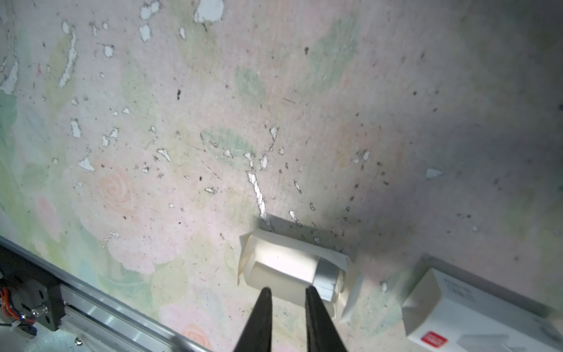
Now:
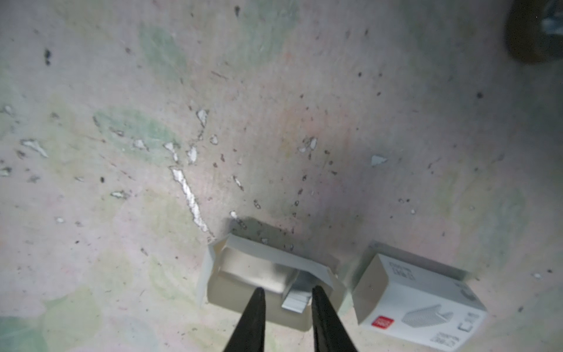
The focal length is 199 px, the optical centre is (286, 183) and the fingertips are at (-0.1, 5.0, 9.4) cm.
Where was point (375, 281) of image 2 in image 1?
[427, 295]
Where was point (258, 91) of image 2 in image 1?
[319, 111]
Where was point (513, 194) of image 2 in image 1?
out of view
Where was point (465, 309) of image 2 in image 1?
[544, 348]
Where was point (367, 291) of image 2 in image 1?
[418, 304]
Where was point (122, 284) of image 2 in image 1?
[204, 260]
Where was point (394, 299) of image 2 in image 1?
[448, 318]
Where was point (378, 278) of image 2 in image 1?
[429, 292]
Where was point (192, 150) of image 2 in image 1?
[264, 159]
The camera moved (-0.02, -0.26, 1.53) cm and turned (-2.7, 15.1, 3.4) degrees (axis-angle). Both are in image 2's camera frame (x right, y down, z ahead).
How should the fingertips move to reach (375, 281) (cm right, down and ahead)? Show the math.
Match in image 1: (427, 295)
Lens distortion: small
With the camera's turn undone = (427, 295) rotated by (2.7, -15.1, -3.4) degrees = (362, 263)
Shift in y = 263 − 281 = -18 px
Pixels from centre = 263 − 183 = 80 px
Depth = (focal length × move down − pixels from centre × move ahead) ÷ shift = (199 × (-0.26) − 80 × 1.53) ÷ (-18) = (-51.74 − 122.4) ÷ (-18) = -174.14 ÷ (-18) = 9.7 cm
Right of the camera ≈ 4.3 cm
Down from the camera ≈ 4.4 cm
Offset = (right, down, depth) − fingertips = (4.3, 4.4, 9.7) − (-0.1, 5.0, 9.4) = (4.4, -0.6, 0.3) cm
Between the fingers? maybe
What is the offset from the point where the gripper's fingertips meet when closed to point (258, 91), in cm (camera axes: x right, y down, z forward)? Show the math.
Match in image 1: (319, 111)
Lens distortion: small
With the camera's turn undone = (319, 111) rotated by (2.7, -15.1, -3.4) degrees = (262, 100)
Shift in y = 100 − 91 = 9 px, too small to triangulate
Depth by eye ≈ 7.9 cm
Right of the camera ≈ -1.1 cm
Down from the camera ≈ -3.5 cm
Offset = (right, down, depth) − fingertips = (-1.1, -3.5, 7.9) − (-0.1, 5.0, 9.4) = (-1.0, -8.5, -1.5) cm
Between the fingers? no
